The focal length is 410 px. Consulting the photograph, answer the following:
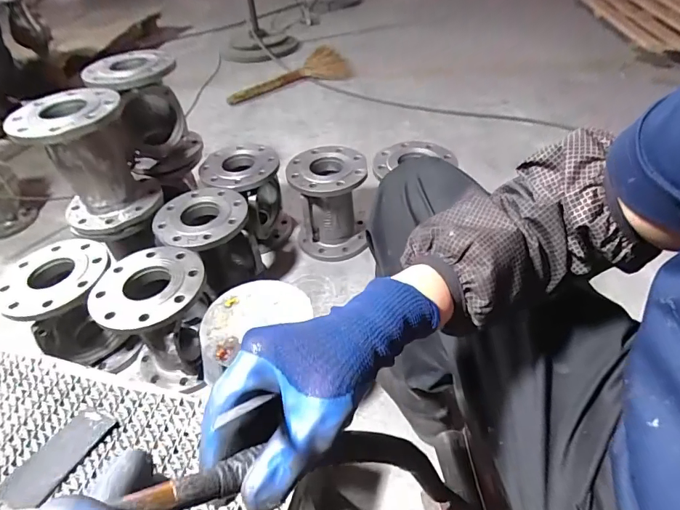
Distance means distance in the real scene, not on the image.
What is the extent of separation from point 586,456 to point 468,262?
0.585ft

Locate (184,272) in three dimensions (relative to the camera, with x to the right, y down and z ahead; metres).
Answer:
(-0.285, 0.033, 0.751)

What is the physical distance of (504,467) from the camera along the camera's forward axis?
14.83 inches

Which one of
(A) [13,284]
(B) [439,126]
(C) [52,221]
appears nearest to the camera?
(A) [13,284]

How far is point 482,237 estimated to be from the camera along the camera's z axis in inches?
11.60

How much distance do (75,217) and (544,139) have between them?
1.533 metres

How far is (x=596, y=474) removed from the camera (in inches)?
11.42

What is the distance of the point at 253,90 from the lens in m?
1.914

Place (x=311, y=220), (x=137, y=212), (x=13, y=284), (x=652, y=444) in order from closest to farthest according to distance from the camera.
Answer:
(x=652, y=444), (x=13, y=284), (x=137, y=212), (x=311, y=220)

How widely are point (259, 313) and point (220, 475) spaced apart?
42.8 cm

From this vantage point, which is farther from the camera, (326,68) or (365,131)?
(326,68)

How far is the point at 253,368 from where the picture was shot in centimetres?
23.7

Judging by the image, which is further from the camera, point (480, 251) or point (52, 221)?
point (52, 221)

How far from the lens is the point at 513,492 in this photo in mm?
361

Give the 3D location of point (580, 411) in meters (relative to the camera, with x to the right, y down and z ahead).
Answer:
(0.203, 0.132, 0.346)

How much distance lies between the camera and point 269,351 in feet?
0.791

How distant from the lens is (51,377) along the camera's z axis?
2.064 feet

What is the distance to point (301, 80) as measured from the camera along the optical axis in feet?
6.727

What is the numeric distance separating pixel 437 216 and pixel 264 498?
0.758ft

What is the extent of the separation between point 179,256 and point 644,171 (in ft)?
2.419

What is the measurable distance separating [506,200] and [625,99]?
1.736 metres

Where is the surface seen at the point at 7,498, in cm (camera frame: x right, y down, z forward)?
(-40.4, 29.5, 49.9)

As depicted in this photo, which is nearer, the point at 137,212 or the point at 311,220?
the point at 137,212
